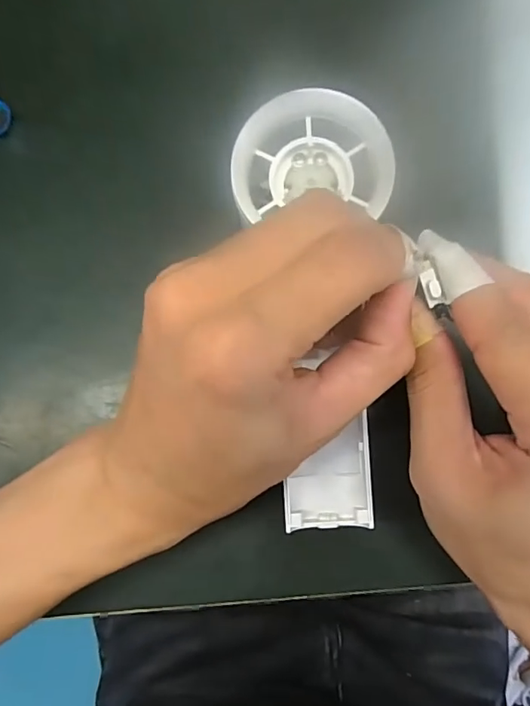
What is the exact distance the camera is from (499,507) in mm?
154

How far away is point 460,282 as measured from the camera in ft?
0.54

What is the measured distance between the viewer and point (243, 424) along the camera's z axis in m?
0.13

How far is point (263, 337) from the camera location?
0.12m

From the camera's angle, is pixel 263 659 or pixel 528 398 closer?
pixel 528 398

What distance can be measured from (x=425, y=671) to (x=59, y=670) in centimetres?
30.5

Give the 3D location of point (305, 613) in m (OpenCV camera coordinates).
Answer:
(0.032, 0.199, 0.373)

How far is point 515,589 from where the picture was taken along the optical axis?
16.9 centimetres

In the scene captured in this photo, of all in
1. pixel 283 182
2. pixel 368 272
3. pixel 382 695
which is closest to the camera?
pixel 368 272

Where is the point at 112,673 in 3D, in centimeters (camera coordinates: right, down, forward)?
(-12.3, 26.1, 39.5)

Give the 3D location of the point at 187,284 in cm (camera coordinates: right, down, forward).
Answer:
(-1.9, -1.6, 13.4)

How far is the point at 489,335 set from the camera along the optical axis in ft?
0.51

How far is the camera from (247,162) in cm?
19.6

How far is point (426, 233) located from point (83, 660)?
1.510 feet

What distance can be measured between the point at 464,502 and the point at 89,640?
0.42 m

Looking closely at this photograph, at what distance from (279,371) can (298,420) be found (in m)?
0.03

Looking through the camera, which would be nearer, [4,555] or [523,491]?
[523,491]

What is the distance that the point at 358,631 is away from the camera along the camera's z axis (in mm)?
376

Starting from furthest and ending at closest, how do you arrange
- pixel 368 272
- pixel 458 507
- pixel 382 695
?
pixel 382 695
pixel 458 507
pixel 368 272

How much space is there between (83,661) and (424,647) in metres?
0.30

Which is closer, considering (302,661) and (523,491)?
(523,491)

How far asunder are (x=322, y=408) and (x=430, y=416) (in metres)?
0.04

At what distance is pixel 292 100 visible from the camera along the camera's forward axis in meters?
0.19
